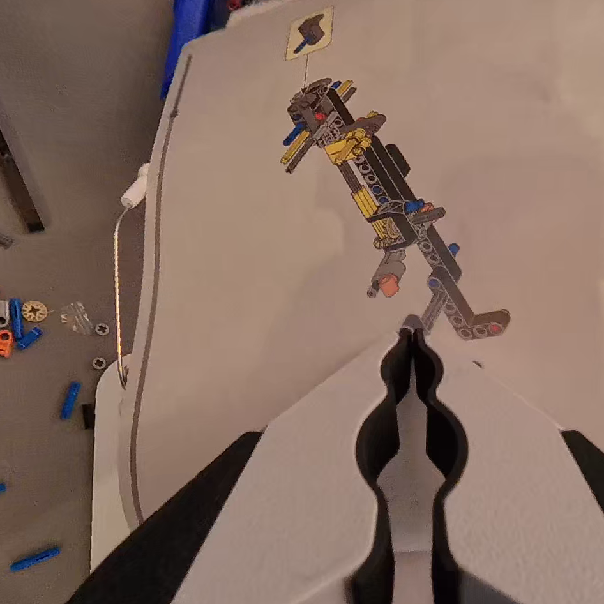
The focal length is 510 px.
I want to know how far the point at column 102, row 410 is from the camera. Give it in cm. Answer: 35.9 centimetres or so.
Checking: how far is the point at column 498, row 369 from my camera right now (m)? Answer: The point at column 498, row 369 sits about 0.134 metres away.
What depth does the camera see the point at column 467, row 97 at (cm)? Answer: Close to 16.8 centimetres.
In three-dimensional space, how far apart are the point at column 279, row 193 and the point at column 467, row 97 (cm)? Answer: Just about 6.9 centimetres.
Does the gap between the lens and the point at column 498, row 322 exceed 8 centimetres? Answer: Yes
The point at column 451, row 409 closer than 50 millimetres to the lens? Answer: No
